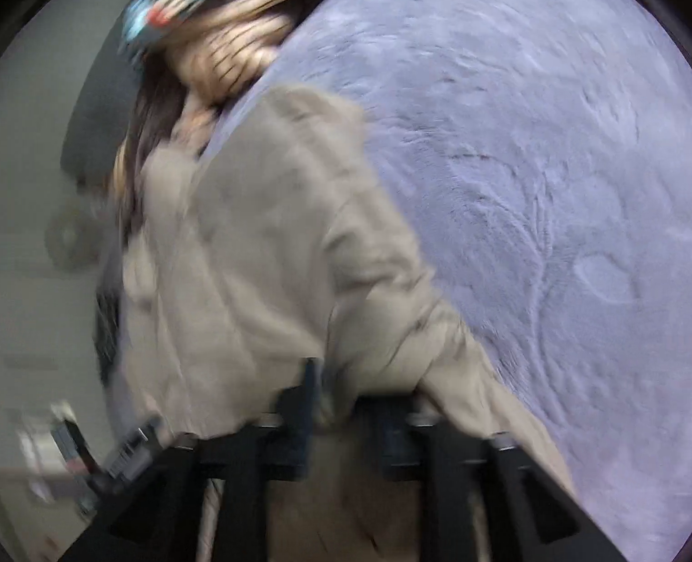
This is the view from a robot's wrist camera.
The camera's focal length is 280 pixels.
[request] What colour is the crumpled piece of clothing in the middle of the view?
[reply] It is a beige or tan colour.
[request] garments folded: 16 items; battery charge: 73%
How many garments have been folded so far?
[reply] 16 items
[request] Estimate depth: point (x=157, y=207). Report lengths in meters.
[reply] 0.222
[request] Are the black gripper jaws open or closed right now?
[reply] The gripper looks open, with a gap between its two black fingers.
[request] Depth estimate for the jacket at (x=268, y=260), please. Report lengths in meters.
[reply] 0.138
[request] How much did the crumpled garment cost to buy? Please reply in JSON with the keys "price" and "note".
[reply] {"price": null, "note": "The photo can't tell what the garment cost."}
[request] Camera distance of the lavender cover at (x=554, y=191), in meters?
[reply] 0.091
